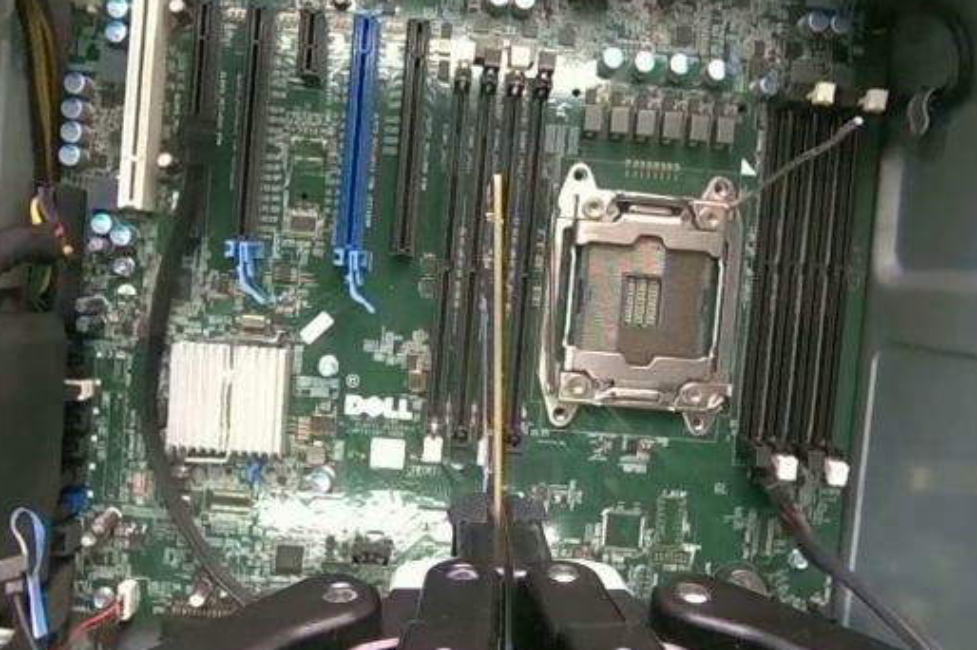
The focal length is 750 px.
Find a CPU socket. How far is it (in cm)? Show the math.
Location: (641, 265)
Endpoints: (632, 407), (649, 195)
Span in the image = √((649 - 632)² + (407 - 195)²) = 213 px
Physical span ≈ 8.3 cm
Depth = focal length · physical span / span in the image = 750 · 8.3 / 213 = 29.2 cm
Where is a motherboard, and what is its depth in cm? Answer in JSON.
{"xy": [375, 63], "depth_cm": 28.9}
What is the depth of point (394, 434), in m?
0.297
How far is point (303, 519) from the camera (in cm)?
29.7
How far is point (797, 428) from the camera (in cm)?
29.5
